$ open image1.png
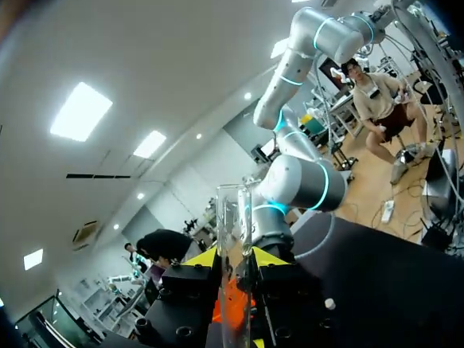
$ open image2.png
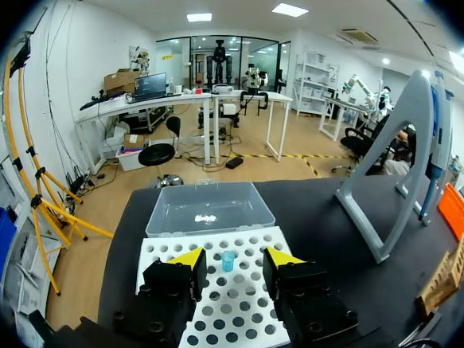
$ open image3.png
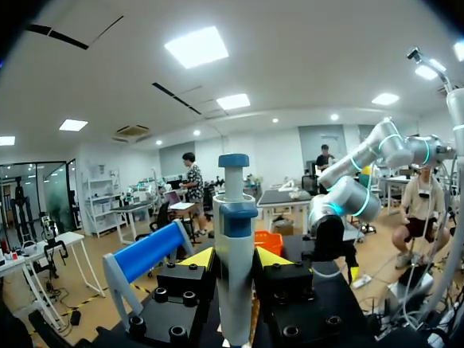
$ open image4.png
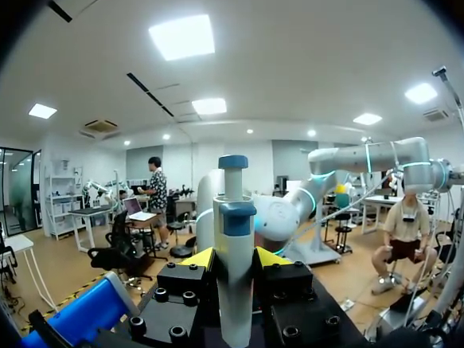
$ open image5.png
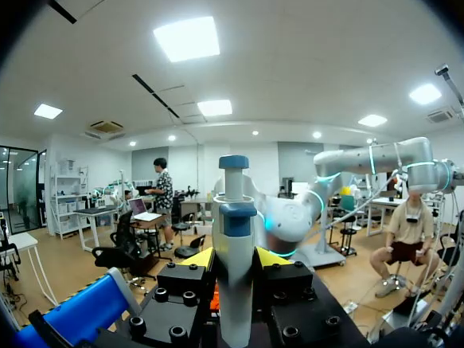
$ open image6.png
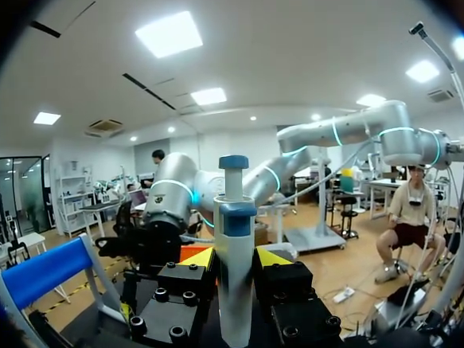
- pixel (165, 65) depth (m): 1.79
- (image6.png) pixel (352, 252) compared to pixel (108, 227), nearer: pixel (352, 252)
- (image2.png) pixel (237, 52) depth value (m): 4.31
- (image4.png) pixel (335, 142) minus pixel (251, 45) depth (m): 3.92
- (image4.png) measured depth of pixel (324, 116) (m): 3.36
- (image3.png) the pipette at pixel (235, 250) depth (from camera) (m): 0.08
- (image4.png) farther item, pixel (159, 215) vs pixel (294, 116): pixel (294, 116)
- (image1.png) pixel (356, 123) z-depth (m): 3.27
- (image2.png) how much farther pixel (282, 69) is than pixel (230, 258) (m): 4.40
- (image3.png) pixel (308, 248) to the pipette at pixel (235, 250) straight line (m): 0.35
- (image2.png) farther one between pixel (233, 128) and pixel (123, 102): pixel (233, 128)
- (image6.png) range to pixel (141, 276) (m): 0.22
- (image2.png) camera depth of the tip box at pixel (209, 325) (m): 0.08
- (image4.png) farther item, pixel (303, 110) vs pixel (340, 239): pixel (303, 110)
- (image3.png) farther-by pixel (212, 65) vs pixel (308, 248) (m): 1.62
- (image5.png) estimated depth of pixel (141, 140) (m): 4.39
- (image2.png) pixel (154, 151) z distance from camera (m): 1.29
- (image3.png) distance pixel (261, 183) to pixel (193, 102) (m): 3.33
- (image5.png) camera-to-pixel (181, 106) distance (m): 2.91
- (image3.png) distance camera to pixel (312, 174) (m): 4.91
